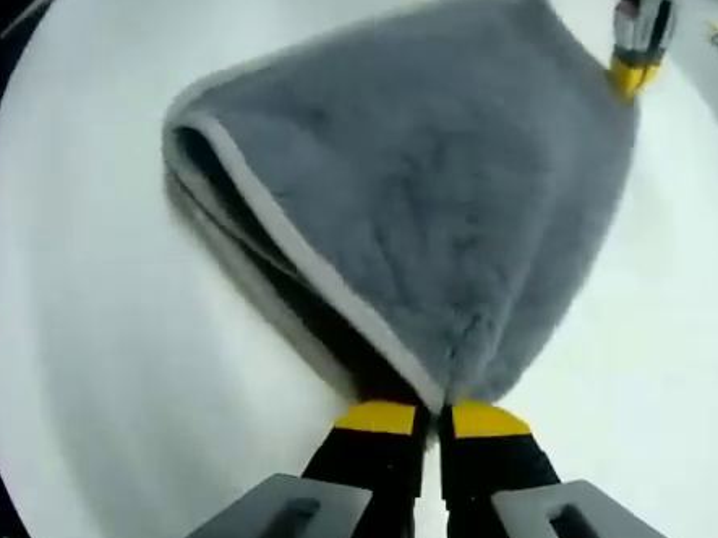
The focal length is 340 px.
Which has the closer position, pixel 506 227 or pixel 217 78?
pixel 506 227

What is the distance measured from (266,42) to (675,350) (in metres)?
0.35

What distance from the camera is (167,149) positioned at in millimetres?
119

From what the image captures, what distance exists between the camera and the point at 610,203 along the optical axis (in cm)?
17.0

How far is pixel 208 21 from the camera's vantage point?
176mm

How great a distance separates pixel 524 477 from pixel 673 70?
89.3 centimetres

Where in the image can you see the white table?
(93, 321)

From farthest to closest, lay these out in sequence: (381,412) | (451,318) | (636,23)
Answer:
(636,23) > (451,318) > (381,412)

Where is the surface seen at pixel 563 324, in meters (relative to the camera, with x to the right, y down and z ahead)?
(0.102, 0.031, 0.151)

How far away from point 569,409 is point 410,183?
0.439 ft

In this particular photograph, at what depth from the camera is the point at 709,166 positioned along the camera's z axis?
28.4 centimetres

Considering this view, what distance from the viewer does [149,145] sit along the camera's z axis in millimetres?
142

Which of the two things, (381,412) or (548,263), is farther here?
(548,263)

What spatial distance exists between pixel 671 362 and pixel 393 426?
0.21 m

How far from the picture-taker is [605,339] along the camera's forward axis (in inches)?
6.02

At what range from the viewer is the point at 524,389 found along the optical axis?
5.38 inches

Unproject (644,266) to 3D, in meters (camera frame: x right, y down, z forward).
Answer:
(0.196, 0.003, 0.178)

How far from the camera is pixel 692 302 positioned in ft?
0.59

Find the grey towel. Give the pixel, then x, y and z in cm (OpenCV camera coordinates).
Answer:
(433, 185), at (3.1, -3.5, 13.7)
